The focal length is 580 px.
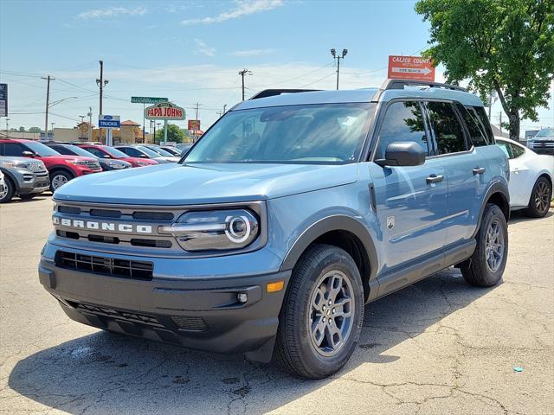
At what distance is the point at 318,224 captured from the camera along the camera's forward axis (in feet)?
11.4

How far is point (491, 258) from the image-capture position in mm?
5906

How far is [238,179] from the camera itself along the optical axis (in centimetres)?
346

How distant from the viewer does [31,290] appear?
586 cm

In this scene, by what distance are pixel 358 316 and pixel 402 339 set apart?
0.76 metres

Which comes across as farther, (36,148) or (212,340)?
(36,148)

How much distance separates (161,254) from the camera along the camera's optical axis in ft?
10.4

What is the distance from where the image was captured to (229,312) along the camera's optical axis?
3088mm

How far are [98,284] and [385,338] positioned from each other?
225cm

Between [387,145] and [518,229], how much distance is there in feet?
21.0

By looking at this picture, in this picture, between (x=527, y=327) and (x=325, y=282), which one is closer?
(x=325, y=282)

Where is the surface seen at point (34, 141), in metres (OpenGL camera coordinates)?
(-7.44, 2.03, -17.64)

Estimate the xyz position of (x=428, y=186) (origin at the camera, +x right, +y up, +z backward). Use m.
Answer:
(1.22, 0.17, -4.63)

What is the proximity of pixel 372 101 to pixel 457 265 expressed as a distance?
2219 millimetres

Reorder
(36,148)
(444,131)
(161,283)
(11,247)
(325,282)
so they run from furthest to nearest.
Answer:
(36,148) → (11,247) → (444,131) → (325,282) → (161,283)

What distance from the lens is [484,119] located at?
6.09 metres

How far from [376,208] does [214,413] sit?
5.71 ft

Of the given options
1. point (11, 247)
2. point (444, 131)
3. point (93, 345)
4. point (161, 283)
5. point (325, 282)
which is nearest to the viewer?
point (161, 283)

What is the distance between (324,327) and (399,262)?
101cm

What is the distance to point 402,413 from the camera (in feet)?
10.5

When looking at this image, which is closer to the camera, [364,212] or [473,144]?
[364,212]

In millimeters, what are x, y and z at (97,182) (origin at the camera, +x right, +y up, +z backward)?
(-1153, 158, -3697)

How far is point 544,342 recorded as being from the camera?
4359mm
